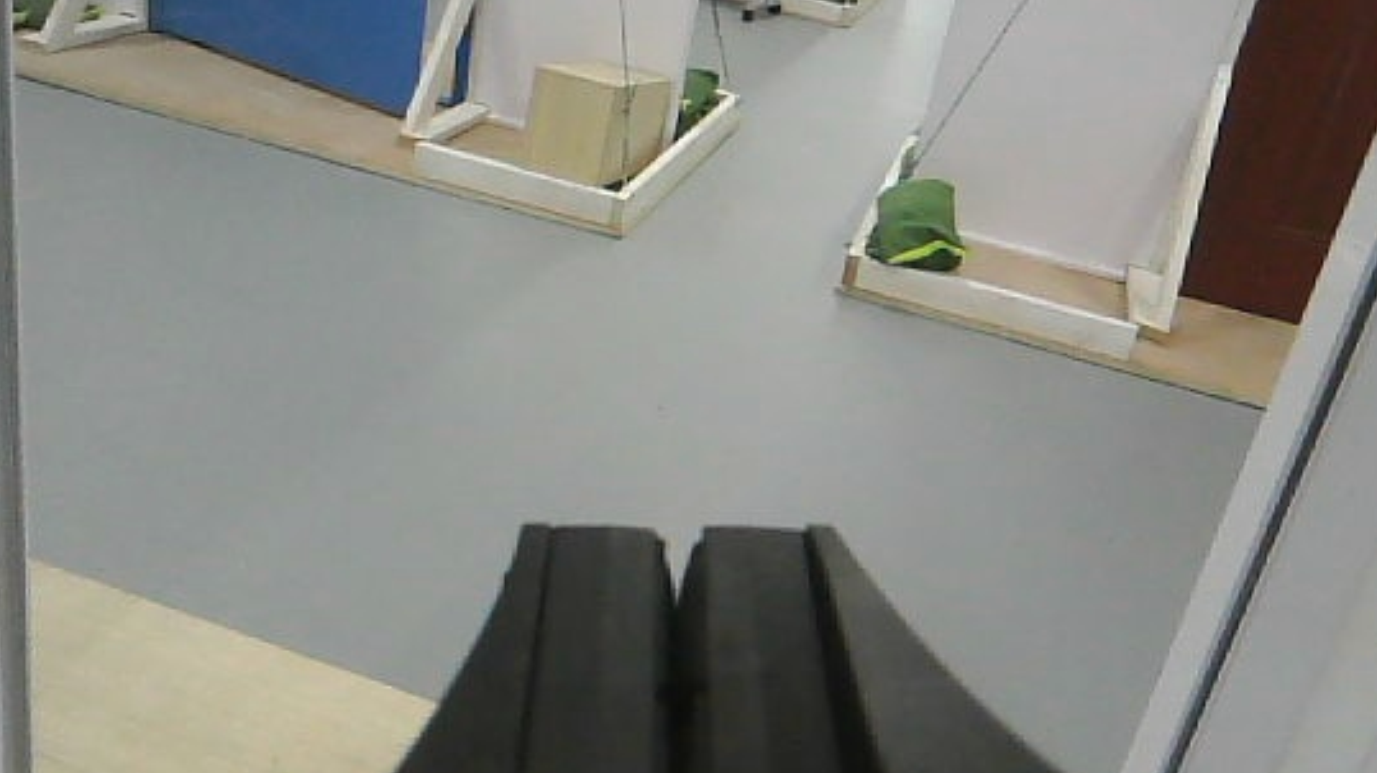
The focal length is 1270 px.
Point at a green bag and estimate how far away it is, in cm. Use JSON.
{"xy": [915, 234], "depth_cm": 272.6}
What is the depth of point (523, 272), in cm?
257.2
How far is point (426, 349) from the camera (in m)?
2.217
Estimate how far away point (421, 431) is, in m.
1.973
